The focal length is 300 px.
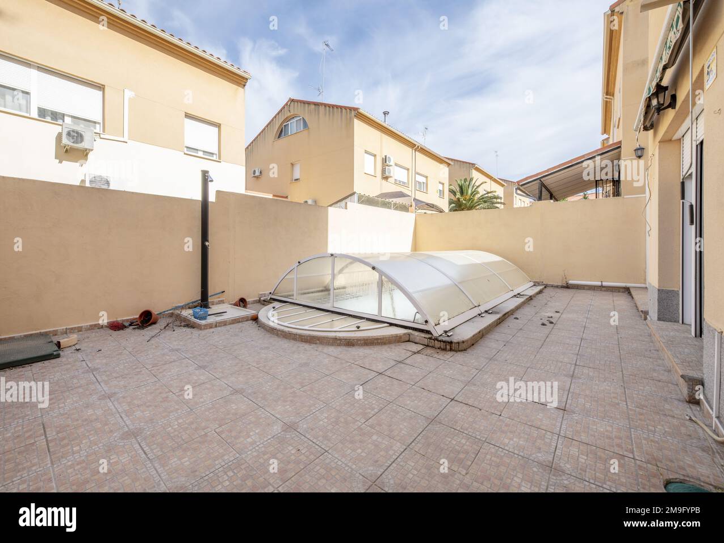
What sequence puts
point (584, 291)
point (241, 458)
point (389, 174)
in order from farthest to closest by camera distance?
point (389, 174) → point (584, 291) → point (241, 458)

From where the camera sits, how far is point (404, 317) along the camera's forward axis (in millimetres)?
5003

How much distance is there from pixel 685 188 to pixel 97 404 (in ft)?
25.6

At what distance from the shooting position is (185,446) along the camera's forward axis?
7.26ft

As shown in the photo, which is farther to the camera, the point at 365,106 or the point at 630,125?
the point at 365,106

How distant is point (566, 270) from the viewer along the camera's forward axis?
10058 mm

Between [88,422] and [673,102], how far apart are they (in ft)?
23.4

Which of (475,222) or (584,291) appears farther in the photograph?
(475,222)

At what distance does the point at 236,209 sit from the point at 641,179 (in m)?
11.9

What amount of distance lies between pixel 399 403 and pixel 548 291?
8.39 meters

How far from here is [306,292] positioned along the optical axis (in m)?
6.66

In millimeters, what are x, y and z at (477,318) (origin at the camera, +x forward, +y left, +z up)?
(5417, -2052, -836)

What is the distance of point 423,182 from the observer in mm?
17825

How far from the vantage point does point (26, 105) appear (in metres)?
6.33

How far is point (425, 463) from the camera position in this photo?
6.75 feet

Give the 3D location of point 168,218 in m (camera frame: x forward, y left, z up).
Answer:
(6.08, 3.88, 1.06)

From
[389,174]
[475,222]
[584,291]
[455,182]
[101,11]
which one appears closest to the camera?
[101,11]

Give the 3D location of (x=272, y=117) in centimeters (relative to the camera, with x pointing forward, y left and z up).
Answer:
(1686, 495, 854)

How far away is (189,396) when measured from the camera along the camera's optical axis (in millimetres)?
2969

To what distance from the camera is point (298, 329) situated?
4879mm

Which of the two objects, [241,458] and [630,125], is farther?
[630,125]

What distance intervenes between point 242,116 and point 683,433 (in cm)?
1172

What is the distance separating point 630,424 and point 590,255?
8938 mm
